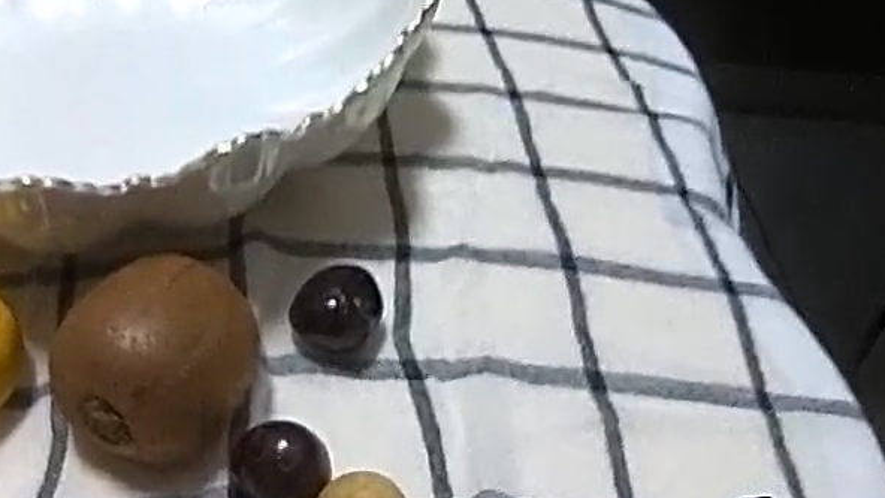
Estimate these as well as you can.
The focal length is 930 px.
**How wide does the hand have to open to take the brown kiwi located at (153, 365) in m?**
Approx. 0.054 metres

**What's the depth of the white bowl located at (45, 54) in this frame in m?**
Approx. 0.408 metres

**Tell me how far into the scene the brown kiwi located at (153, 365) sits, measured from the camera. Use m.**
Approx. 0.239 metres

